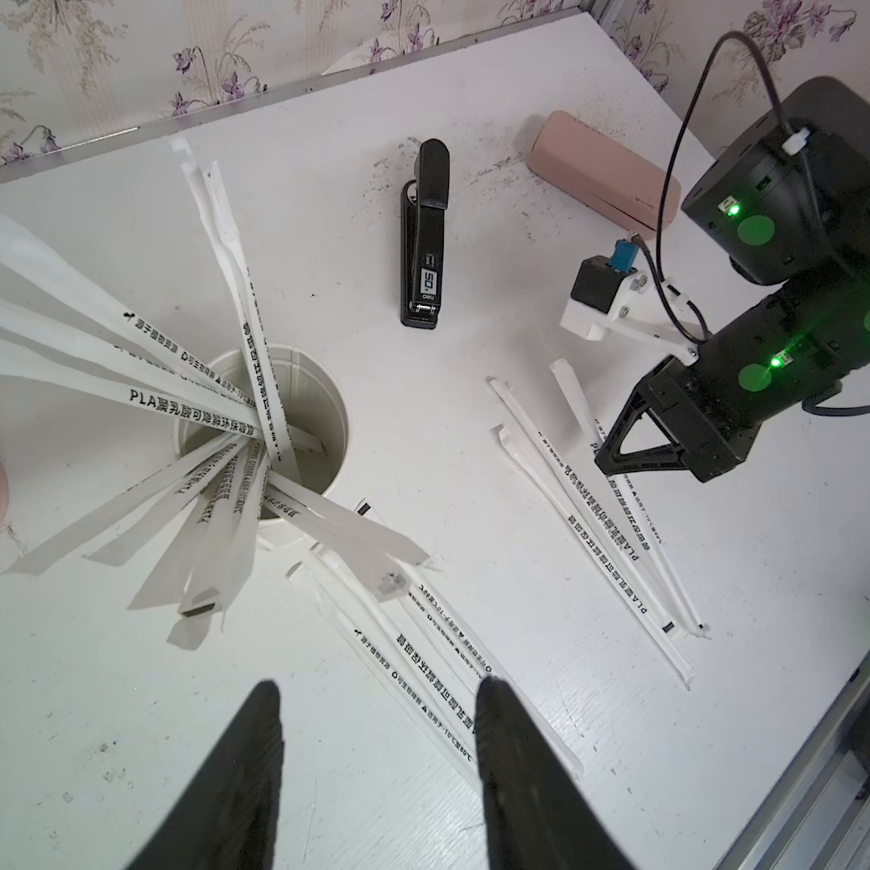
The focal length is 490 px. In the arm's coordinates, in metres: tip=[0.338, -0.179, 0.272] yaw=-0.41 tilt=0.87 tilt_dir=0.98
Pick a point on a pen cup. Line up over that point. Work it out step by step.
Pen cup: pixel (310, 396)
Going straight down, the gripper lands at: (310, 655)
Gap right in the picture ~ -0.013 m
Gap up in the picture ~ 0.144 m
Picture right, in the arm's axes = (cos(yaw), sin(yaw)) = (cos(-0.41), sin(-0.41)) = (0.917, -0.399)
Picture up, in the arm's axes = (-sin(yaw), cos(yaw)) = (0.399, 0.917)
Move = gap right * picture right + gap up * picture up = -0.013 * (0.917, -0.399) + 0.144 * (0.399, 0.917) = (0.046, 0.137) m
Target = tip + move = (0.338, -0.179) + (0.046, 0.137) = (0.384, -0.042) m
Distance to move = sqrt(0.046**2 + 0.137**2) = 0.145 m
Lined up before moving (within 0.02 m)? 0.145 >= 0.02, so no
